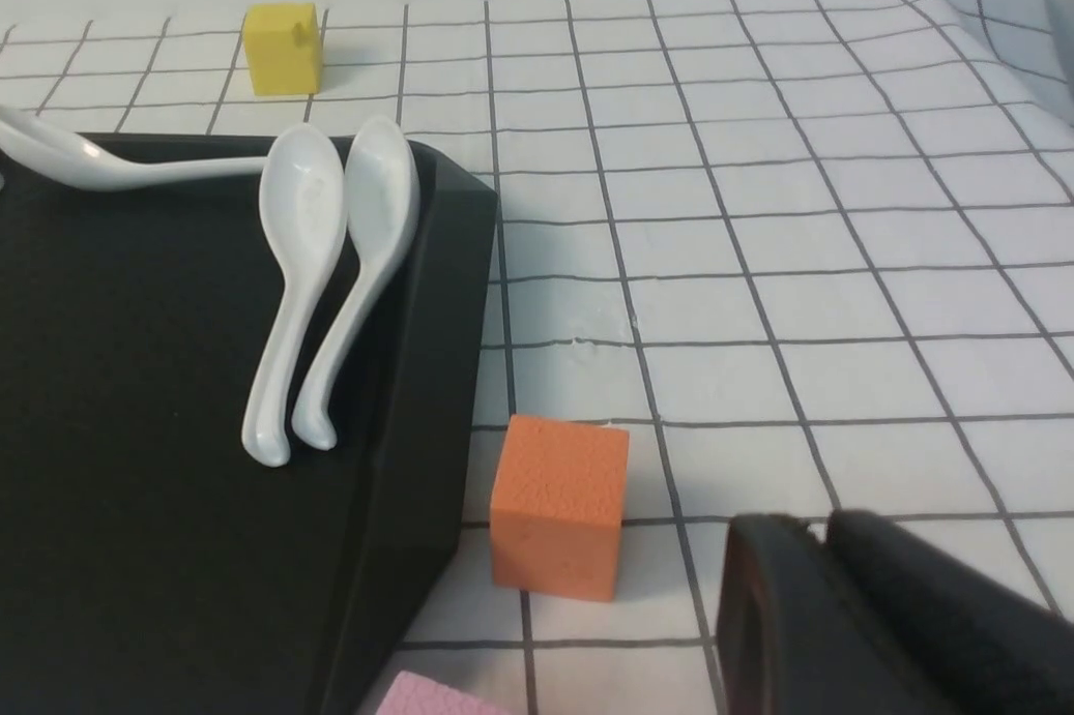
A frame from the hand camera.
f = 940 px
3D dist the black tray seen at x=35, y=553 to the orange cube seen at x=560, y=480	16.1 centimeters
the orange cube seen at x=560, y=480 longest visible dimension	4.8 centimeters
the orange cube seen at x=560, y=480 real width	3.4 centimeters
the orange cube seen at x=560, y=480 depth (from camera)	25.3 centimeters
